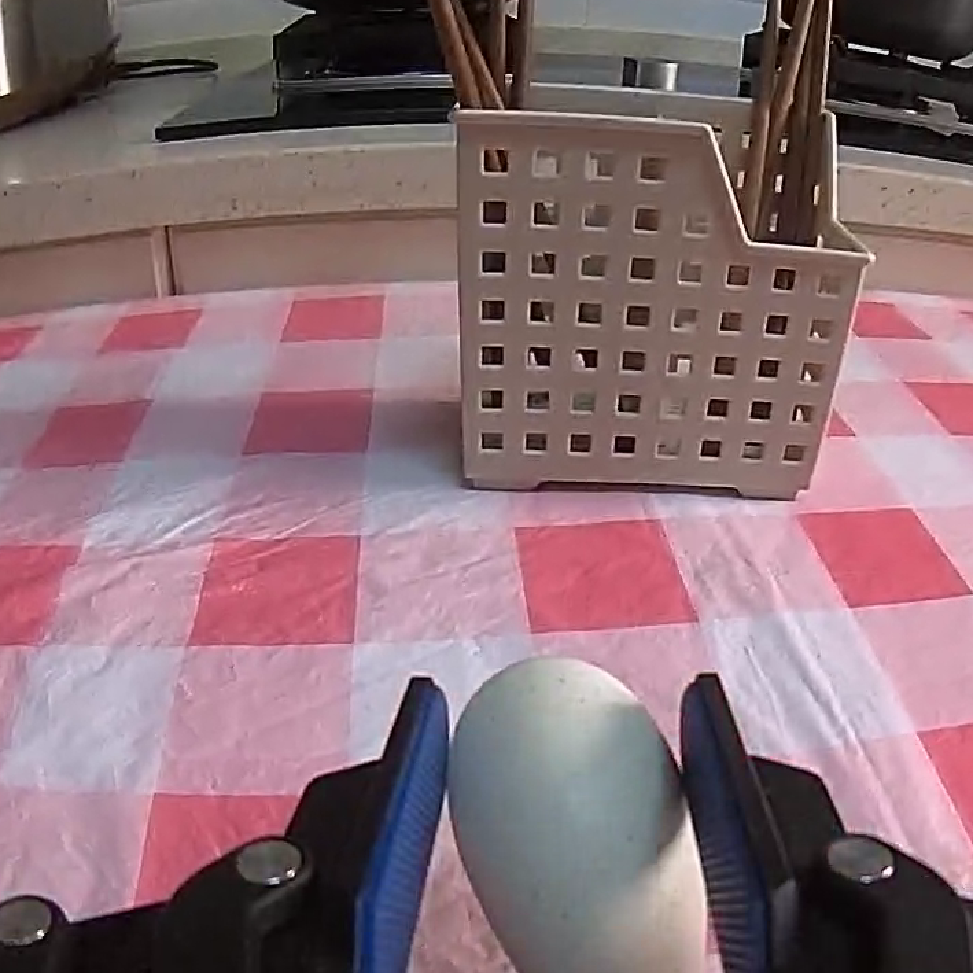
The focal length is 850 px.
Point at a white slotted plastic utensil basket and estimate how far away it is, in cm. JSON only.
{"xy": [634, 345], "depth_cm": 29.7}
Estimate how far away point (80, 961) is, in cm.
6.5
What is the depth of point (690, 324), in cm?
29.6
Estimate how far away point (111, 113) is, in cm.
60.8
